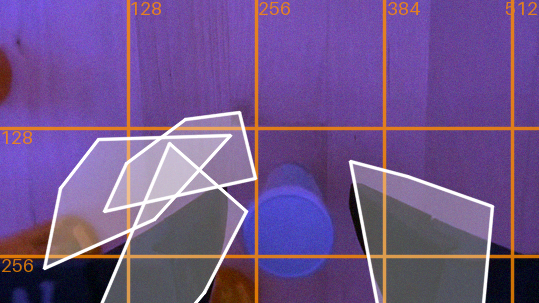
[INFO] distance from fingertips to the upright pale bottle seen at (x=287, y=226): 4 centimeters.
